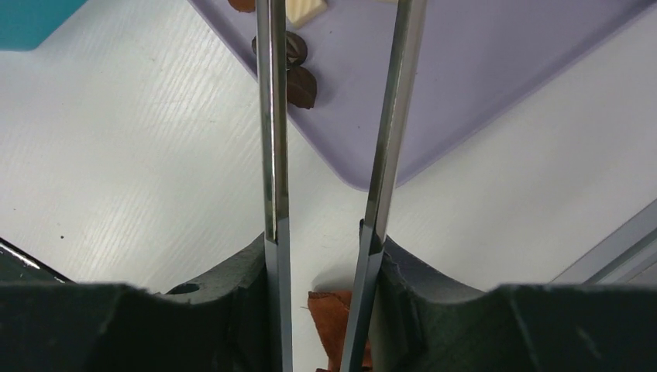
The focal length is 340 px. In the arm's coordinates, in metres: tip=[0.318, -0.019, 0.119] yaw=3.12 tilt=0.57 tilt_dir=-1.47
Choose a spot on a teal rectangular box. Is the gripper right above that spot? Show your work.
Teal rectangular box: pixel (30, 17)
Where the gripper would land: (335, 167)
Offset right in the image ≈ -0.202 m
Offset up in the image ≈ 0.101 m
Image right, in the arm's axes = (cos(yaw), sin(yaw)) = (cos(3.12), sin(3.12)) = (-1.000, 0.022)
Image up, in the arm's axes = (-sin(yaw), cos(yaw)) = (-0.022, -1.000)
Move = offset right × image right + offset up × image up = -0.202 × (-1.000, 0.022) + 0.101 × (-0.022, -1.000) = (0.200, -0.105) m
New position = tip + move = (0.318, -0.019) + (0.200, -0.105) = (0.518, -0.124) m
Distance to move = √(0.200² + (-0.105)²) = 0.226 m
Lined up (within 0.02 m)? 0.226 ≥ 0.02, so no
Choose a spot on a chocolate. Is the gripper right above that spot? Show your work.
Chocolate: pixel (302, 81)
Where the gripper would land: (335, 167)
Offset right in the image ≈ -0.021 m
Offset up in the image ≈ 0.060 m
Image right, in the arm's axes = (cos(yaw), sin(yaw)) = (cos(3.12), sin(3.12)) = (-1.000, 0.022)
Image up, in the arm's axes = (-sin(yaw), cos(yaw)) = (-0.022, -1.000)
Move = offset right × image right + offset up × image up = -0.021 × (-1.000, 0.022) + 0.060 × (-0.022, -1.000) = (0.020, -0.060) m
New position = tip + move = (0.318, -0.019) + (0.020, -0.060) = (0.338, -0.079) m
Distance to move = √(0.020² + (-0.060)²) = 0.063 m
Lined up (within 0.02 m)? 0.063 ≥ 0.02, so no
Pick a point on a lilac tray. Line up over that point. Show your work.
Lilac tray: pixel (498, 43)
Where the gripper would land: (335, 167)
Offset right in the image ≈ 0.103 m
Offset up in the image ≈ 0.083 m
Image right, in the arm's axes = (cos(yaw), sin(yaw)) = (cos(3.12), sin(3.12)) = (-1.000, 0.022)
Image up, in the arm's axes = (-sin(yaw), cos(yaw)) = (-0.022, -1.000)
Move = offset right × image right + offset up × image up = 0.103 × (-1.000, 0.022) + 0.083 × (-0.022, -1.000) = (-0.105, -0.081) m
New position = tip + move = (0.318, -0.019) + (-0.105, -0.081) = (0.213, -0.100) m
Distance to move = √((-0.105)² + (-0.081)²) = 0.133 m
Lined up before moving (within 0.02 m)? 0.133 ≥ 0.02, so no
